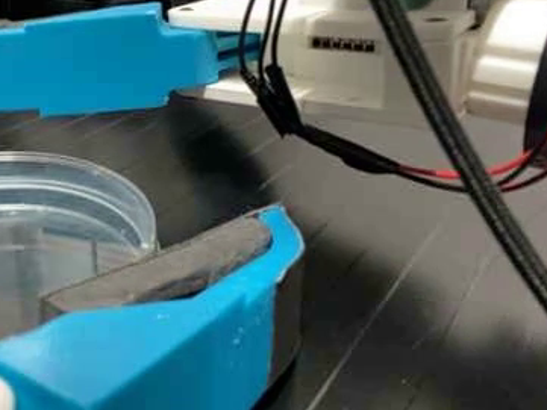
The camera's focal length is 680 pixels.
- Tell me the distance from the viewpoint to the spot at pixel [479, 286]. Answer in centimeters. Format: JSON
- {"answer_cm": 23}
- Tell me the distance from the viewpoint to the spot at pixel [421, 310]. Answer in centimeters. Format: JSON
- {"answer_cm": 21}
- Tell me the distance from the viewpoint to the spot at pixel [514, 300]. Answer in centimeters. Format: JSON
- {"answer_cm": 22}
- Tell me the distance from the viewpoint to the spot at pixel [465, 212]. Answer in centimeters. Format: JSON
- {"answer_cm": 27}
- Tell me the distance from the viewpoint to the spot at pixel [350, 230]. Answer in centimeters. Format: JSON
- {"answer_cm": 25}
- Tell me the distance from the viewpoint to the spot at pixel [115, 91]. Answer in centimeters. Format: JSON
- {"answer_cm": 22}
